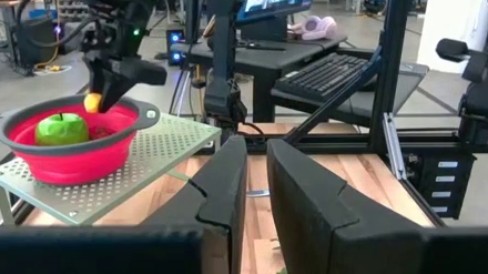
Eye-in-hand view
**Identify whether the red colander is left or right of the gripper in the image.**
Left

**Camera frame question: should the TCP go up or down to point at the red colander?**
Down

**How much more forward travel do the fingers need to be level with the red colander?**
About 25.9 cm

